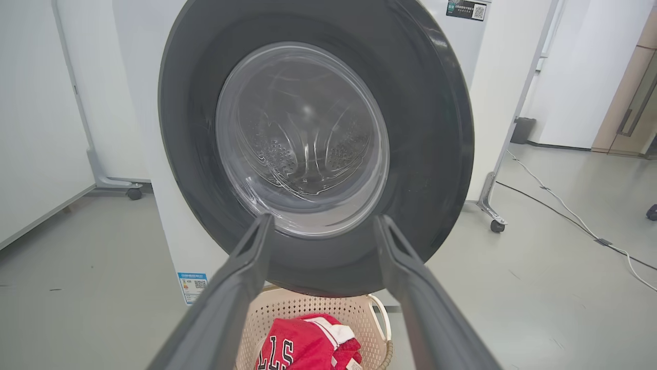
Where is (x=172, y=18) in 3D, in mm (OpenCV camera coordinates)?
(-238, -270, 362)

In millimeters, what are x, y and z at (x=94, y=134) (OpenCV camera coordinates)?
(-931, -250, 946)

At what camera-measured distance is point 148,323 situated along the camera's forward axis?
1.723 feet

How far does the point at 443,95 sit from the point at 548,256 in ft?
3.638

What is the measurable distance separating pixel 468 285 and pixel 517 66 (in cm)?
86.6

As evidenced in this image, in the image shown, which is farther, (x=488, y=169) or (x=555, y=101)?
(x=555, y=101)

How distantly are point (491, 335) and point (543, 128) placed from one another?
2550mm

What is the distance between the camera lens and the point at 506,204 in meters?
1.362

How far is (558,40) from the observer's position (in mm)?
1965

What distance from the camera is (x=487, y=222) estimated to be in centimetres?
118.1

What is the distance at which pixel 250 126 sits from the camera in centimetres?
44.5

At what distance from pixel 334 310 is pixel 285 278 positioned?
0.197m

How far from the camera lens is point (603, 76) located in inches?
80.63

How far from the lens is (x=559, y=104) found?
2.170 m

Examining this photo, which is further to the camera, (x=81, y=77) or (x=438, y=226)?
(x=81, y=77)

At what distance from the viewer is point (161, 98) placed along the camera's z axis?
15.08 inches

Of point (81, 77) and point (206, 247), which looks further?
point (81, 77)
